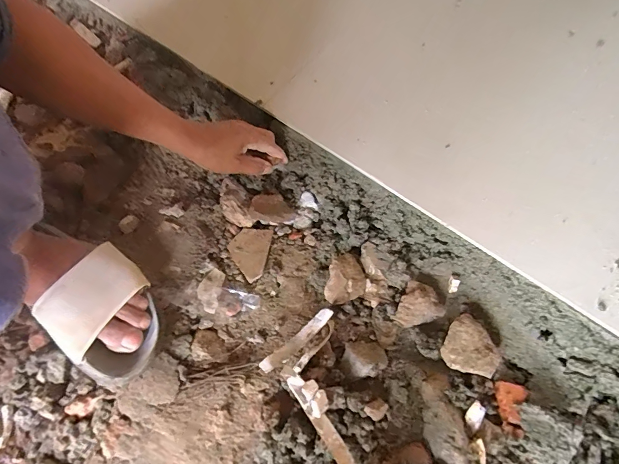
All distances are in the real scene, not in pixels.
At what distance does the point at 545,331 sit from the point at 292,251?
0.327m

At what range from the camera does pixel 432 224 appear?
471 millimetres

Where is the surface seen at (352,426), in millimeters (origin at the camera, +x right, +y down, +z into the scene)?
(48, 212, 401)

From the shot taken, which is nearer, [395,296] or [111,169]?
[395,296]

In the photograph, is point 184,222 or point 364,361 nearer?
point 364,361

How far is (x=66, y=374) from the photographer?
18.03 inches

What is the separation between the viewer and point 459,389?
41.1 cm

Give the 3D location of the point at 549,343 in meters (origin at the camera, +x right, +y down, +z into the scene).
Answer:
(0.284, 0.132, 0.423)

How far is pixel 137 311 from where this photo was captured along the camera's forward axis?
45.6 cm

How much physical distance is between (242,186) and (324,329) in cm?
24.0

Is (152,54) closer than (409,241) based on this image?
No

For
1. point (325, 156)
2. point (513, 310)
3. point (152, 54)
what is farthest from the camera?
point (152, 54)

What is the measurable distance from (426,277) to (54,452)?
0.486 metres

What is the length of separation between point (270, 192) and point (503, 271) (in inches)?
12.70

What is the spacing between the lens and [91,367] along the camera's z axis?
1.395 ft

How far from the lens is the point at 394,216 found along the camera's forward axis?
491 mm

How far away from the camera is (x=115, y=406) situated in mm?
439

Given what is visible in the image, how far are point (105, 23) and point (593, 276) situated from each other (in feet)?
2.793

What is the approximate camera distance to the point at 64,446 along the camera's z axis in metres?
0.427

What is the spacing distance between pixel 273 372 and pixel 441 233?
27.1 centimetres

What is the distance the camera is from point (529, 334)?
17.09 inches

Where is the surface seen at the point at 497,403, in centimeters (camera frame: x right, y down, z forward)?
(22.0, 20.0, 42.2)

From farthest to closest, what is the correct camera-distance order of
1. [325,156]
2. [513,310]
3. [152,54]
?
1. [152,54]
2. [325,156]
3. [513,310]
